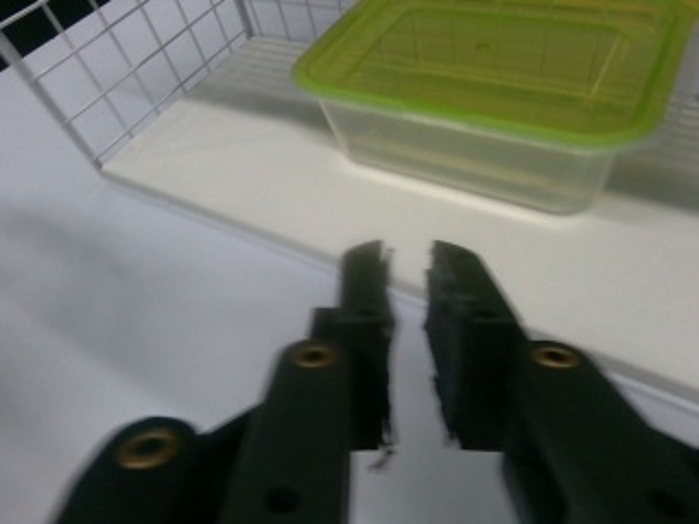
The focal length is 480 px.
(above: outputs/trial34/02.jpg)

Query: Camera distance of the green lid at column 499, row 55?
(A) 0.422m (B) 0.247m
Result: (B) 0.247m
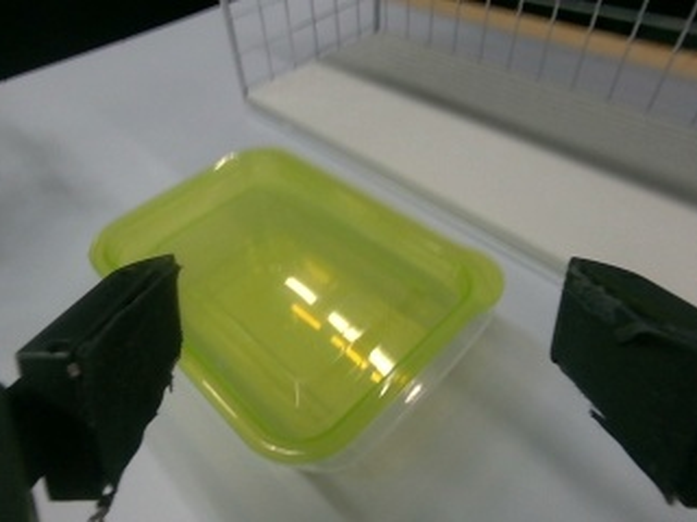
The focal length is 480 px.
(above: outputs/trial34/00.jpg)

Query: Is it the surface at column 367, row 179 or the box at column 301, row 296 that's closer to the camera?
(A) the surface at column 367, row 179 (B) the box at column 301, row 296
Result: (B) the box at column 301, row 296
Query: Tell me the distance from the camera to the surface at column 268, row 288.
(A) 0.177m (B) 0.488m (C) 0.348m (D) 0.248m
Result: (D) 0.248m
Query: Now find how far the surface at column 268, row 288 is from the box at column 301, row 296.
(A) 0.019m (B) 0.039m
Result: (A) 0.019m
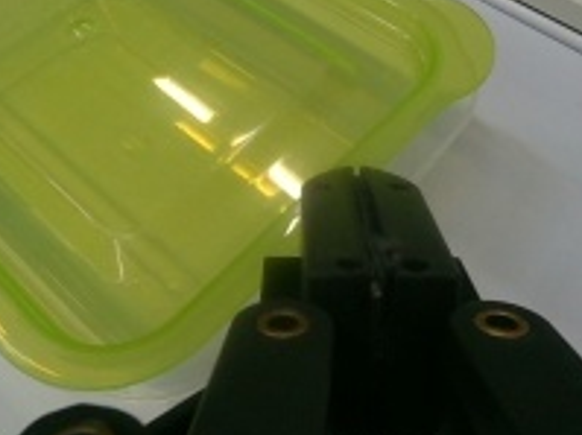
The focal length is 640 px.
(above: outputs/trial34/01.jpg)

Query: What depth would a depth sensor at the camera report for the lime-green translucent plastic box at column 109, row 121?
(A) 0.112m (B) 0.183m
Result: (B) 0.183m
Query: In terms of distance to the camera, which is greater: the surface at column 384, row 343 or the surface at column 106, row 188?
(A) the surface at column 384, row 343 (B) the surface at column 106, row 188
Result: (B) the surface at column 106, row 188
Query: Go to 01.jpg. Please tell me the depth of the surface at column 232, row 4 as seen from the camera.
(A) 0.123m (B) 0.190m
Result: (B) 0.190m
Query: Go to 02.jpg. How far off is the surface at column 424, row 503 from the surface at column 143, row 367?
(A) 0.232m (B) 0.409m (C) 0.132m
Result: (C) 0.132m
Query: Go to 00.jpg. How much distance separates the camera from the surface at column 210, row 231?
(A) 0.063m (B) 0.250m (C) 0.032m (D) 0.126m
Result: (B) 0.250m
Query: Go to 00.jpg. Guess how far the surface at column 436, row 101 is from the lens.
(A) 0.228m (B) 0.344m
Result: (B) 0.344m
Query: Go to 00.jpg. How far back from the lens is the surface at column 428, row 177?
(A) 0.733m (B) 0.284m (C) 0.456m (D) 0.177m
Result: (B) 0.284m
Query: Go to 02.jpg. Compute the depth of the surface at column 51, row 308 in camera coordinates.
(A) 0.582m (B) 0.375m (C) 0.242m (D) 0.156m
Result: (C) 0.242m
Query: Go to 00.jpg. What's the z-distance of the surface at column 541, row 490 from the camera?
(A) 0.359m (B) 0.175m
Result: (B) 0.175m
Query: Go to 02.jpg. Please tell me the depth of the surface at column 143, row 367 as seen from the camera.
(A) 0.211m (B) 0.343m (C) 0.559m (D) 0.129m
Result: (A) 0.211m
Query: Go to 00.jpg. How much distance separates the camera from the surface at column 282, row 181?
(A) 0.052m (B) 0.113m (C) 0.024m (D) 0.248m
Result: (D) 0.248m
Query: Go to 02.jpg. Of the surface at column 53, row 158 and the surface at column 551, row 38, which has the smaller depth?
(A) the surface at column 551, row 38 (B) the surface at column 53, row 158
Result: (A) the surface at column 551, row 38
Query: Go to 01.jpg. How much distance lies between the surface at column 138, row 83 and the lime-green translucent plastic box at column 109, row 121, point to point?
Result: 0.015m
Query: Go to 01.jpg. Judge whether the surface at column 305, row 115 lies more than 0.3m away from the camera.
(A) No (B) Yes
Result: (A) No
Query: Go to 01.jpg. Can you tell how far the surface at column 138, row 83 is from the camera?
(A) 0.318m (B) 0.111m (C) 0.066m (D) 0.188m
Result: (D) 0.188m
